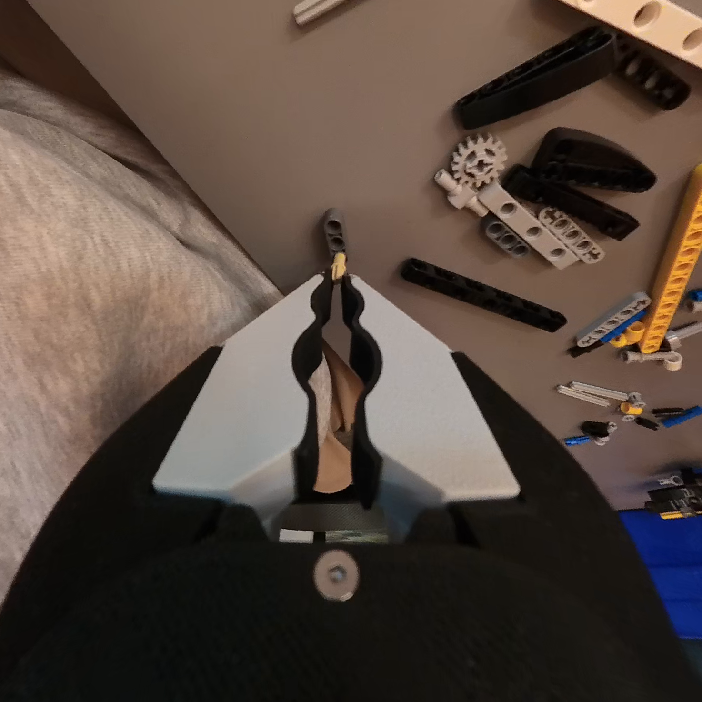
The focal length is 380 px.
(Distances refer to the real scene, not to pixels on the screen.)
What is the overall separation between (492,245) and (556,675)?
0.143m

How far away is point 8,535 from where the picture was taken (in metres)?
0.114

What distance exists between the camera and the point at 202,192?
0.140 metres

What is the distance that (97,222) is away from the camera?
112 millimetres

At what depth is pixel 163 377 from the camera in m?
0.133

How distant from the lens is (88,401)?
119 millimetres

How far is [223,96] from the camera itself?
113 millimetres

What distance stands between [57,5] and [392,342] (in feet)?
0.431

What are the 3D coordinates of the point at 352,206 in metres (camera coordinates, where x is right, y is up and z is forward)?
(0.000, 0.058, 0.145)

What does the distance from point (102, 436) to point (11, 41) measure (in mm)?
166

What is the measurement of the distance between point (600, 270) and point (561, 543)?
14.7 cm

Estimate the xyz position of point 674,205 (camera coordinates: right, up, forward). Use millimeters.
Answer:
(121, 56, 142)

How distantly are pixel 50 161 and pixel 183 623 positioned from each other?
0.128 meters

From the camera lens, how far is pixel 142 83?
110mm

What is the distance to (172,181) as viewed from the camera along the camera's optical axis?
0.153m

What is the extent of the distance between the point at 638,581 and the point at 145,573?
0.219 feet

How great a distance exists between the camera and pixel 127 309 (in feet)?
0.397

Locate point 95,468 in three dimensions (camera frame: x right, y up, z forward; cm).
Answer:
(-4.4, -2.0, 6.8)
